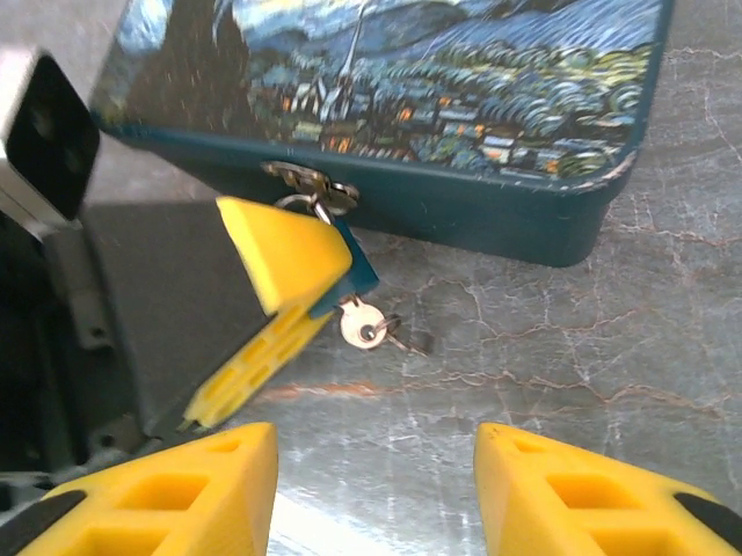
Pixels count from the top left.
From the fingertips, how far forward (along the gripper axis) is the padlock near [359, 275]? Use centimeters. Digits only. 5.9
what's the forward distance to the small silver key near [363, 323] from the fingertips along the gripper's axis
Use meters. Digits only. 0.053
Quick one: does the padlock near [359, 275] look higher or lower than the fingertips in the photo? higher
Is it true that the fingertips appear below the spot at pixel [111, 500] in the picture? no
